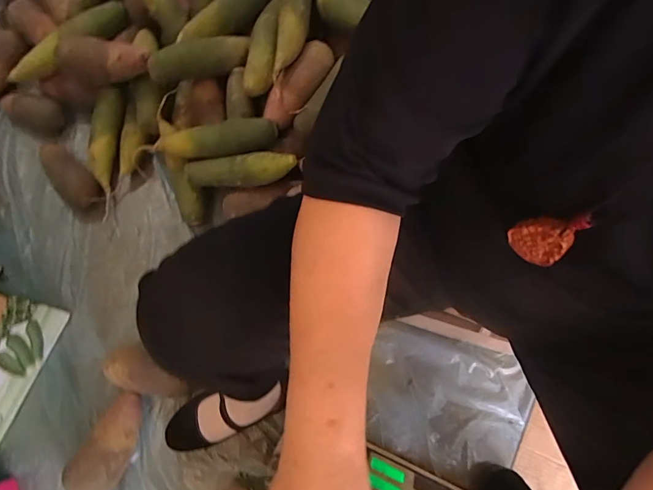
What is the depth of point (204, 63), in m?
0.661
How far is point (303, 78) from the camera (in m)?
0.667
